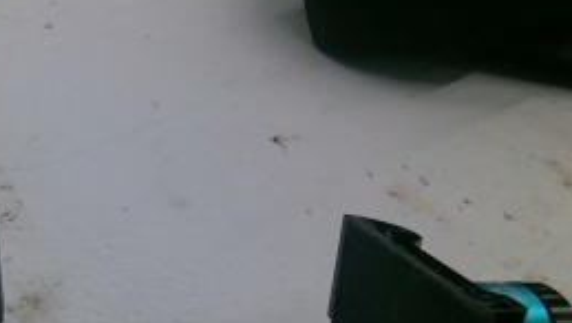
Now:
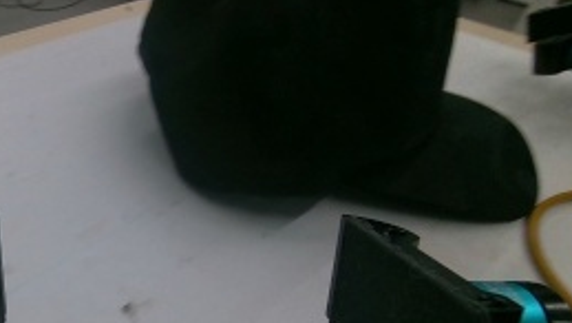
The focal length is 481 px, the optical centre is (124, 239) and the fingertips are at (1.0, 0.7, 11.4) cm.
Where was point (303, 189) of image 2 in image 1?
[455, 58]
